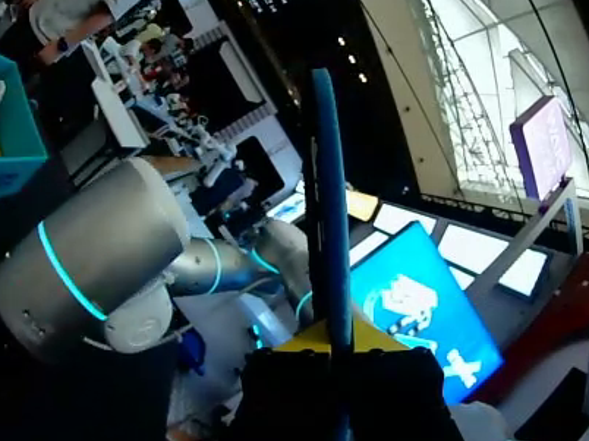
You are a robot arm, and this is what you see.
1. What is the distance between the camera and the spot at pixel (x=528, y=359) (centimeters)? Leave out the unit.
162
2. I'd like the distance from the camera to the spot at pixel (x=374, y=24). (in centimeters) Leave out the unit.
529
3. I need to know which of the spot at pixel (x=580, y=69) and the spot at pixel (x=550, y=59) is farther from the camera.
spot at pixel (x=550, y=59)
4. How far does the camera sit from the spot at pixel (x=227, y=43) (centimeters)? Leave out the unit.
664
